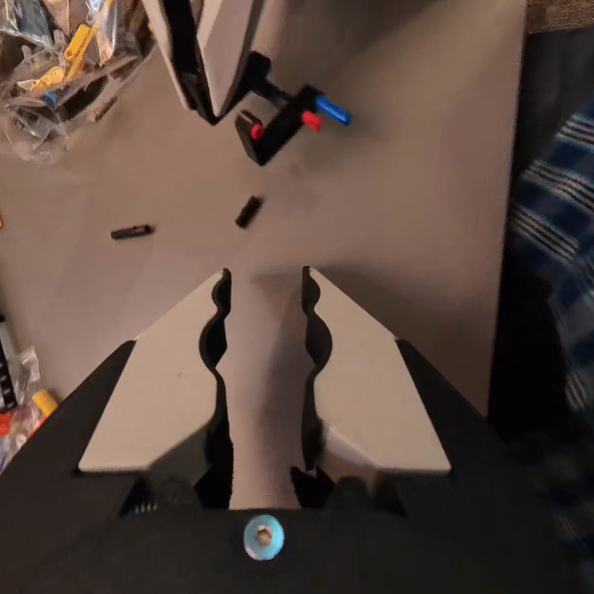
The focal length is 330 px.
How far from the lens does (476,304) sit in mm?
147

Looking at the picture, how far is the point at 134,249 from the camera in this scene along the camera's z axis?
0.18m

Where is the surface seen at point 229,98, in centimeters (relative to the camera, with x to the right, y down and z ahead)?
(-2.9, -8.0, 13.5)

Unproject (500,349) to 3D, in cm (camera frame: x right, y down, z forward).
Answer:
(8.9, 2.4, 15.8)

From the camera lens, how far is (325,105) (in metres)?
0.13

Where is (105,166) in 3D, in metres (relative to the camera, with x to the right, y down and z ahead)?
(-0.113, -0.076, 0.185)

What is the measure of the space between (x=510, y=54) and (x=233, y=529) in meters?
0.20

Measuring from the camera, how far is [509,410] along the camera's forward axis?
171mm

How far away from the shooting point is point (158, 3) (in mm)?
116

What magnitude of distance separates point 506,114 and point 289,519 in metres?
0.17

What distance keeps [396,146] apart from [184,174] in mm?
107

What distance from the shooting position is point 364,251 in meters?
0.16

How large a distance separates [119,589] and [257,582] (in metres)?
0.02

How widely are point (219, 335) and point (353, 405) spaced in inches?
1.89

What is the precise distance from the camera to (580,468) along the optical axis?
159 mm

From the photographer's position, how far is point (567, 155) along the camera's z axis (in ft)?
0.52

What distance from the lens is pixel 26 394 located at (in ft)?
0.58
